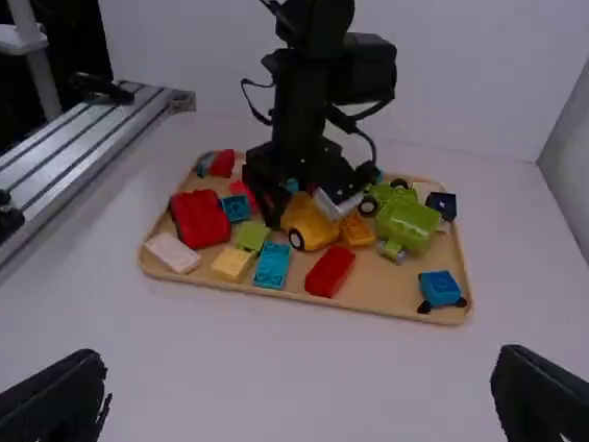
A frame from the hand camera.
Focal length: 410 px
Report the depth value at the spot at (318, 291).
About 435 mm

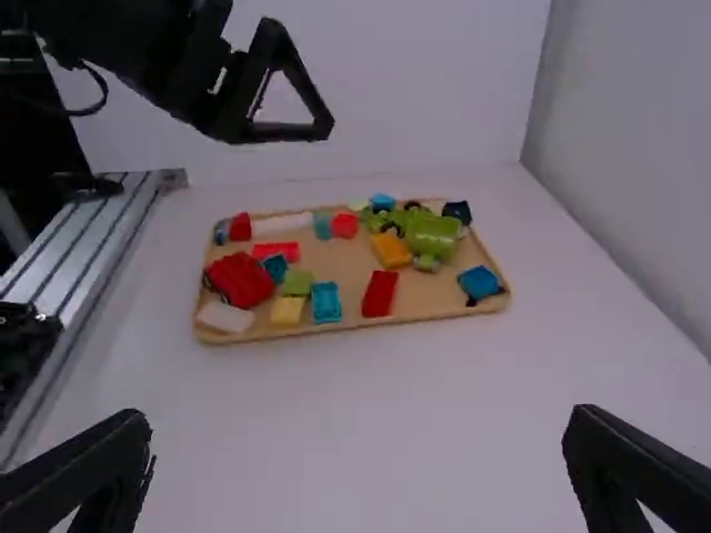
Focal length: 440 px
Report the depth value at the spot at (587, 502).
About 86 mm

